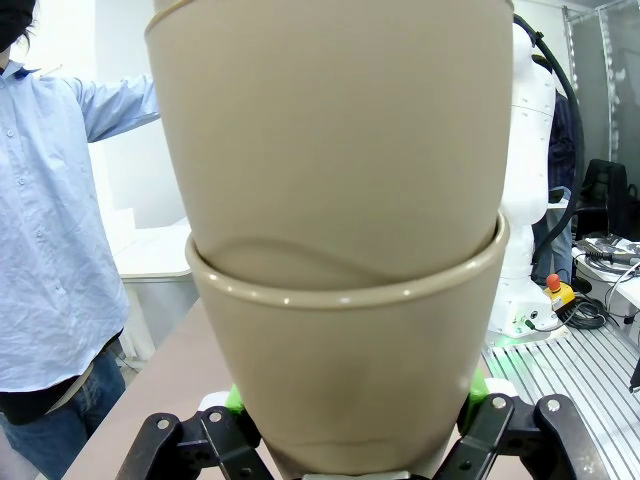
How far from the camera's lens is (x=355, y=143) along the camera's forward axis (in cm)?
5.3

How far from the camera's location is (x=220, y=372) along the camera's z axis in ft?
1.899

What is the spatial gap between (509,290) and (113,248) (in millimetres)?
1412

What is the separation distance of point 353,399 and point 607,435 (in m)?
0.692

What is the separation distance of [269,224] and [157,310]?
7.622 ft

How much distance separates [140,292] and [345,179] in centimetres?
218.6

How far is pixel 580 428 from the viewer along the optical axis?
0.069 metres

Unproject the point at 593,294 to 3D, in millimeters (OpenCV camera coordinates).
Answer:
(800, 138, 850)

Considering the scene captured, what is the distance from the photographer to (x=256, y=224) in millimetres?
62

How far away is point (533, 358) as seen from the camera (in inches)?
27.92

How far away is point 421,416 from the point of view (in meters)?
0.082

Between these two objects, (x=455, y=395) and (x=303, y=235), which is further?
(x=455, y=395)

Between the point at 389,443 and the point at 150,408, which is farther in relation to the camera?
the point at 150,408

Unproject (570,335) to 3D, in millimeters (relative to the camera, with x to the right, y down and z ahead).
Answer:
(638, 225, 757)

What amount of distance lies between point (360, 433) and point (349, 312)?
0.039 meters

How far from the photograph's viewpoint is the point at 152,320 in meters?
2.043

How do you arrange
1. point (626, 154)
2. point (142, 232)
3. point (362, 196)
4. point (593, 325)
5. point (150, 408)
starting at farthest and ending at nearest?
point (626, 154) > point (142, 232) > point (593, 325) > point (150, 408) > point (362, 196)

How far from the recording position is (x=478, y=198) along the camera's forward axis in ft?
0.207

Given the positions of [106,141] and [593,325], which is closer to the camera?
[593,325]

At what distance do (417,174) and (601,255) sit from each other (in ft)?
3.980

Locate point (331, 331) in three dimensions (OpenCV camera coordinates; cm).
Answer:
(0.2, 1.5, 6.6)

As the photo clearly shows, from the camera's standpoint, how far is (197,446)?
0.283 ft

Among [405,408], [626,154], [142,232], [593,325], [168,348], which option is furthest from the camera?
[626,154]
